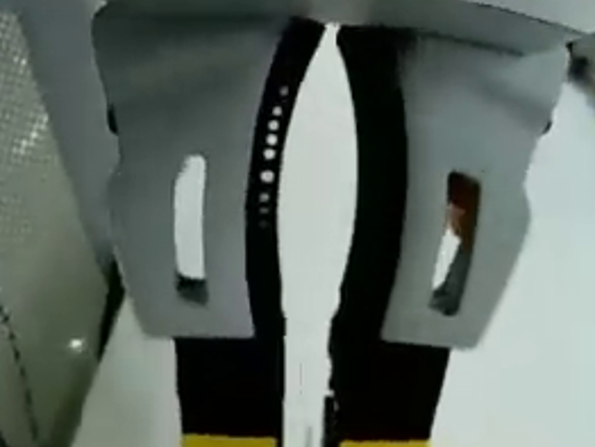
please estimate depth for pixel (332,187)
[a] 33.7 centimeters
[b] 56.0 centimeters
[c] 20.3 centimeters
[d] 92.9 centimeters
[a]

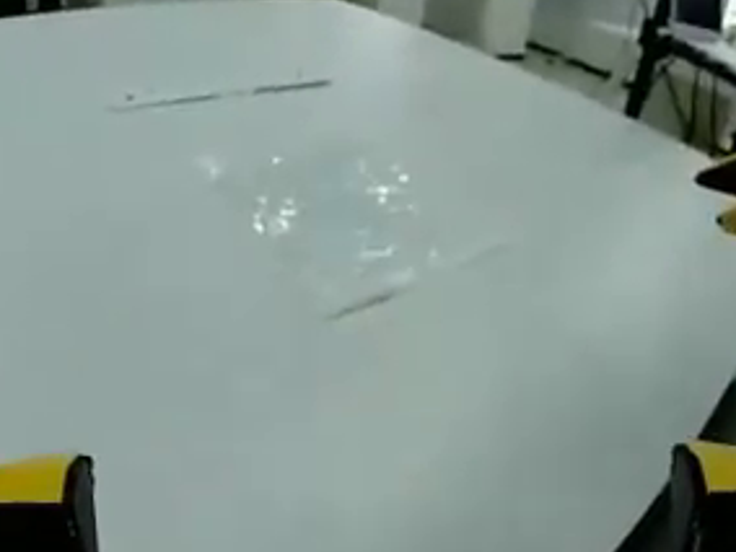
please estimate depth for pixel (218,413)
[a] 52.9 centimeters
[b] 26.3 centimeters
[c] 6.5 centimeters
[d] 13.1 centimeters
[b]

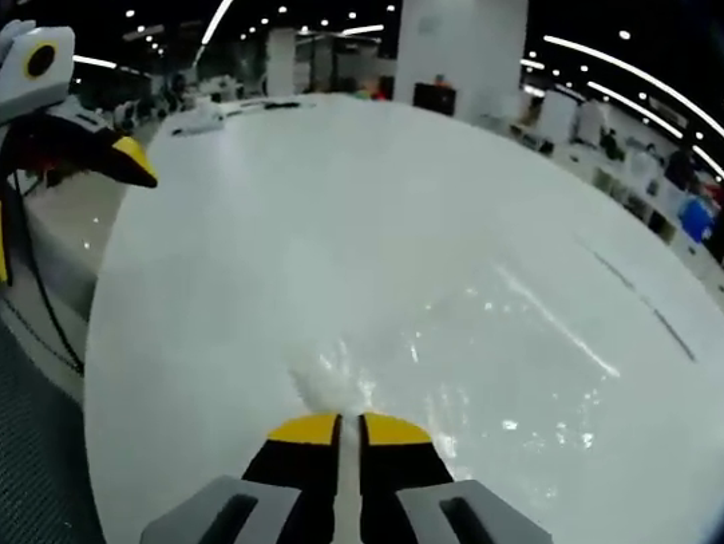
please estimate depth for pixel (188,267)
[a] 64.9 centimeters
[b] 20.3 centimeters
[c] 29.9 centimeters
[d] 44.1 centimeters
[b]

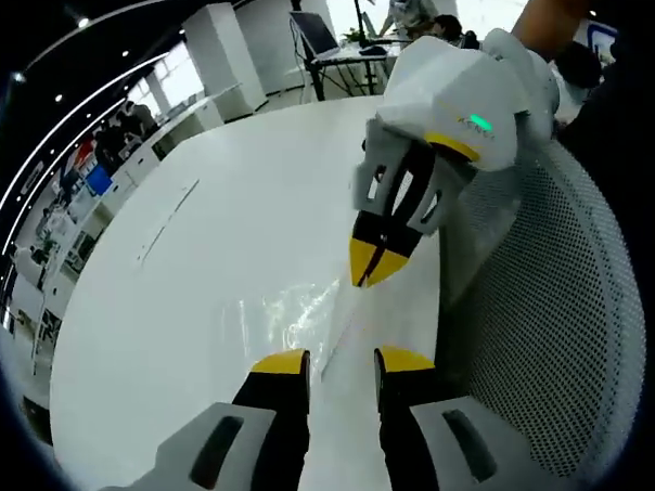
please estimate depth for pixel (341,362)
[a] 9.9 centimeters
[b] 21.5 centimeters
[b]

